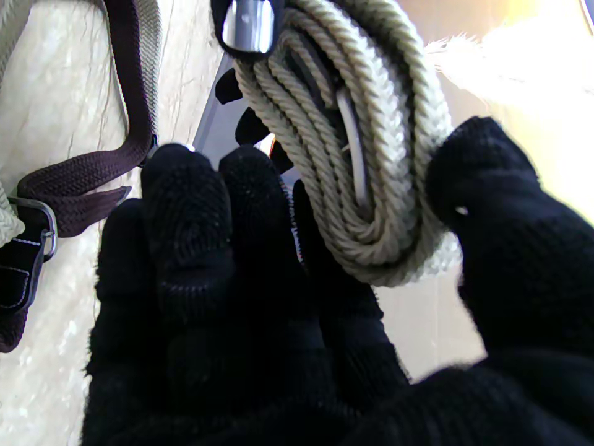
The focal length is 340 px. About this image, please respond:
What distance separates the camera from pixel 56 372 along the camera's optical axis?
0.310 meters

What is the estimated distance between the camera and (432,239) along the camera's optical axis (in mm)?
88

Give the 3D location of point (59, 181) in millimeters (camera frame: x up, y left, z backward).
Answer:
(34, 197, -272)

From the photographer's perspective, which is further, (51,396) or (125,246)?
(51,396)

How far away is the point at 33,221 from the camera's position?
0.222 meters

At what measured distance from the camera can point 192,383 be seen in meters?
0.071

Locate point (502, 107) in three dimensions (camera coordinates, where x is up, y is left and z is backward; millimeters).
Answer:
(183, -325, -544)

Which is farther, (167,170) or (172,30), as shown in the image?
(172,30)

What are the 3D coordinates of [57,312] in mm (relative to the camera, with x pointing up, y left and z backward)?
(-83, 221, -303)

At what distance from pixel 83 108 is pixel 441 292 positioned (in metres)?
0.426

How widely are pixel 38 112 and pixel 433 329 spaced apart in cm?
43.8

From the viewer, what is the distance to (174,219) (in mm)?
76

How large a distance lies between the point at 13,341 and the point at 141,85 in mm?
252

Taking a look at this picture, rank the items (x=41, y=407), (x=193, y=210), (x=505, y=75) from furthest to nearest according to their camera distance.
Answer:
(x=505, y=75), (x=41, y=407), (x=193, y=210)

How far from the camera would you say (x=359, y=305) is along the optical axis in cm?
10.5

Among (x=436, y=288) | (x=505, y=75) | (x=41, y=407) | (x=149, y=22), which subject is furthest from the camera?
(x=505, y=75)

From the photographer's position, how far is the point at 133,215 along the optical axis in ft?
0.295

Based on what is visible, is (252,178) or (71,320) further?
(71,320)

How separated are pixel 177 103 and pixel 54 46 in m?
0.237

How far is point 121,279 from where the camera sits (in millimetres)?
84

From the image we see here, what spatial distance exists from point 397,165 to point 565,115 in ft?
1.992

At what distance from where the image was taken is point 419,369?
38.4 centimetres

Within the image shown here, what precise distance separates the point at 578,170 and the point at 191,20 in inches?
23.66
